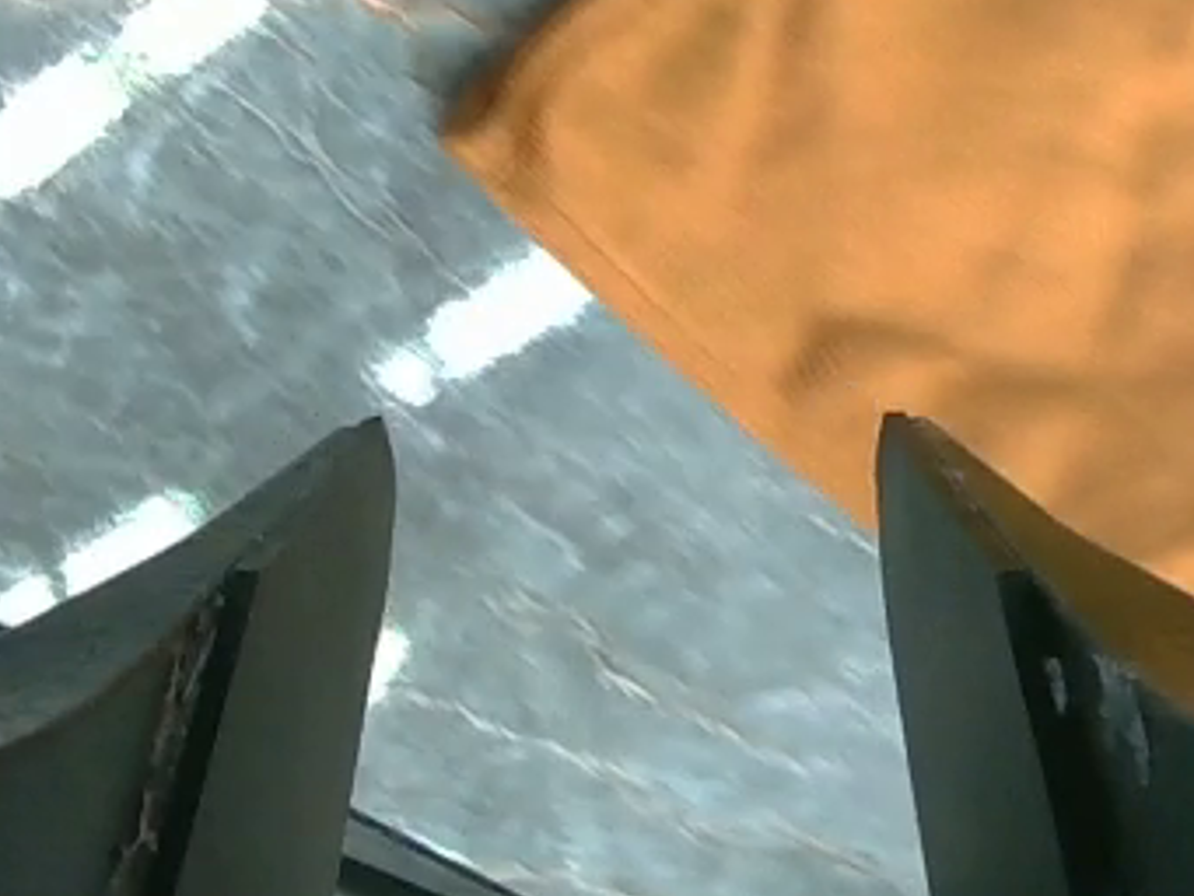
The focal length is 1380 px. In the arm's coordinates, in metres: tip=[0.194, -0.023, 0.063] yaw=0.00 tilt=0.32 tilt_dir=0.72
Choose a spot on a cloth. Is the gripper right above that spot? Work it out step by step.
Cloth: pixel (1192, 82)
Going straight down, the gripper lands at: (531, 154)
Offset right in the image ≈ 0.107 m
Offset up in the image ≈ -0.003 m
Image right, in the arm's axes = (cos(yaw), sin(yaw)) = (cos(0.00), sin(0.00)) = (1.000, 0.000)
Image up, in the arm's axes = (-sin(yaw), cos(yaw)) = (0.000, 1.000)
Move = offset right × image right + offset up × image up = 0.107 × (1.000, 0.000) + (-0.003) × (0.000, 1.000) = (0.107, -0.003) m
Target = tip + move = (0.194, -0.023) + (0.107, -0.003) = (0.301, -0.026) m
Distance to move = √(0.107² + (-0.003)²) = 0.107 m
Lined up (within 0.02 m)? 0.107 ≥ 0.02, so no
